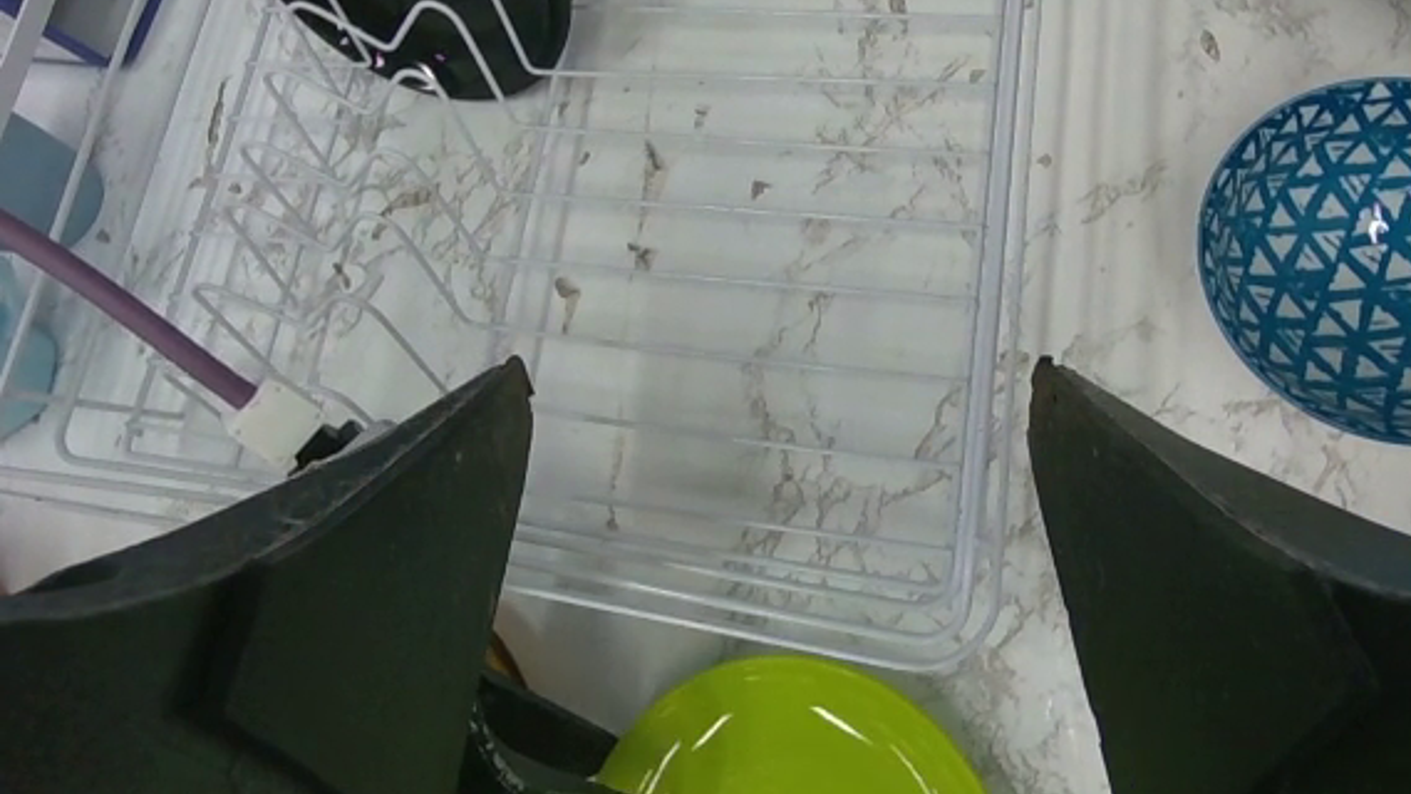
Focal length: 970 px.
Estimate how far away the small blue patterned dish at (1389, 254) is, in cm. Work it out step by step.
True span ≈ 11.7 cm
Opposite edges: (1392, 78), (1392, 442)
Span in the image = 442 - 78 = 364 px
Depth = focal length * true span / span in the image = 970 * 11.7 / 364 = 31.2 cm
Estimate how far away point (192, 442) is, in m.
0.445
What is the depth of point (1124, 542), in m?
0.107
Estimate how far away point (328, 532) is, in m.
0.085
